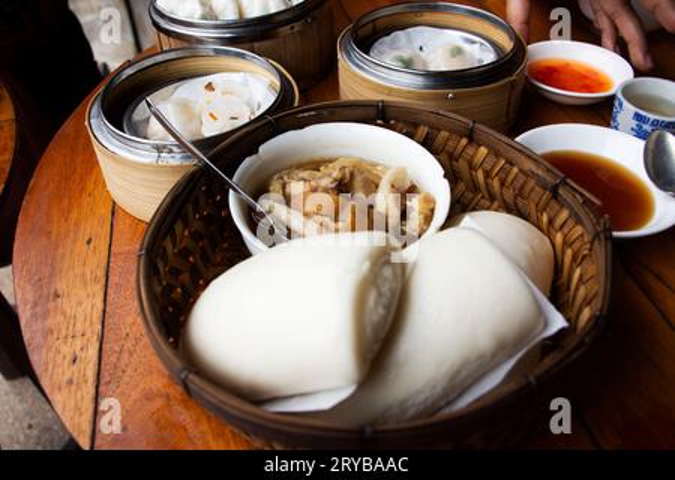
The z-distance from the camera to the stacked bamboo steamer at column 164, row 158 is 51.8 centimeters.
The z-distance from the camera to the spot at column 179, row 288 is 47.4 centimeters.
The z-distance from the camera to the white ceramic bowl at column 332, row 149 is 54.1 centimeters.
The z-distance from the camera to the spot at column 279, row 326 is 40.5 centimeters.
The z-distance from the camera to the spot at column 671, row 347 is 46.7 centimeters.
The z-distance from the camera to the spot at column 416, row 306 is 41.8 centimeters.
